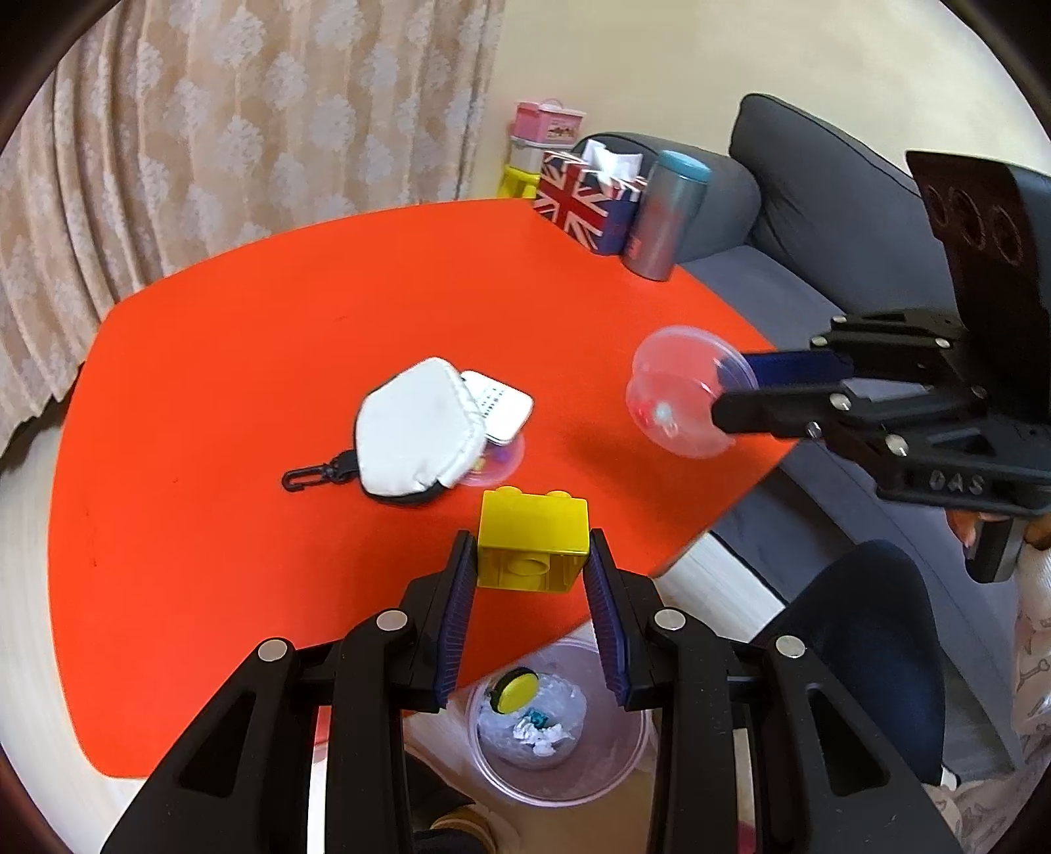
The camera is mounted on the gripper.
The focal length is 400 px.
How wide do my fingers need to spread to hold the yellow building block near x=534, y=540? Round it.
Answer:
3 cm
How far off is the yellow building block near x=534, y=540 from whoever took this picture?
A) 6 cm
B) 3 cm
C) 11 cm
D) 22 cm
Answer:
C) 11 cm
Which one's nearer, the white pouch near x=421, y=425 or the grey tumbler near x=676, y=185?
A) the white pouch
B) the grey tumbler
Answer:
A) the white pouch
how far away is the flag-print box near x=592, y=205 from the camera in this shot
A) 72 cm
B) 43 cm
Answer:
B) 43 cm
